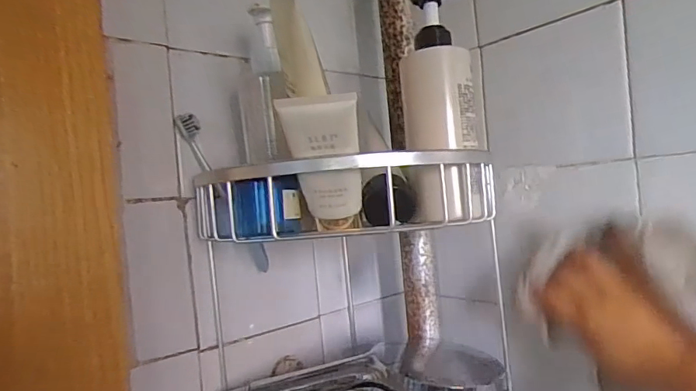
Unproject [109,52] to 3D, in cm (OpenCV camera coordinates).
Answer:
(-21.3, -12.8, 41.1)

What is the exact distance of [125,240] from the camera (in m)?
0.405

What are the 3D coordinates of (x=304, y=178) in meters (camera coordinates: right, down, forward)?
(-0.035, -0.014, 0.378)

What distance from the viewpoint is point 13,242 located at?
0.342 meters

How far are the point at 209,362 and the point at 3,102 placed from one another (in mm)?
284

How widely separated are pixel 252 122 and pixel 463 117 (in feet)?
0.650

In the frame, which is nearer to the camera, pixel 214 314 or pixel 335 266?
pixel 214 314

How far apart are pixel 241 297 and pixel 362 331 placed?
0.175 metres

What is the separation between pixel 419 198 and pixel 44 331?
0.311m

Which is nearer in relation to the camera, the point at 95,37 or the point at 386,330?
the point at 95,37

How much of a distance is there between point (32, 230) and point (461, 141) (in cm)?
35.1

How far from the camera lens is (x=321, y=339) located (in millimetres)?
537

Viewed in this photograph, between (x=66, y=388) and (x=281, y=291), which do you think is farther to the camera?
(x=281, y=291)

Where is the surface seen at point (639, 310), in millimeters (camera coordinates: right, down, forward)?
(239, 95, 377)

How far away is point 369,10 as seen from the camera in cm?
62.4

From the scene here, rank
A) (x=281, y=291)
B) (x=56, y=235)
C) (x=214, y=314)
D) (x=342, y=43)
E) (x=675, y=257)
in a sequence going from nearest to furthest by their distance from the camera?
1. (x=56, y=235)
2. (x=675, y=257)
3. (x=214, y=314)
4. (x=281, y=291)
5. (x=342, y=43)

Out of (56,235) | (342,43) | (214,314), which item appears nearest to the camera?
(56,235)

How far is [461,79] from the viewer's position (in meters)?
0.410

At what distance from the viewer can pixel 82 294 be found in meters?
0.370

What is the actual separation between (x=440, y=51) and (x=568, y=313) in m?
0.267

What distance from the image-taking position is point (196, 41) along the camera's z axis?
0.473 meters

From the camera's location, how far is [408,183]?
425 millimetres

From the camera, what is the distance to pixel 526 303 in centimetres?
45.7
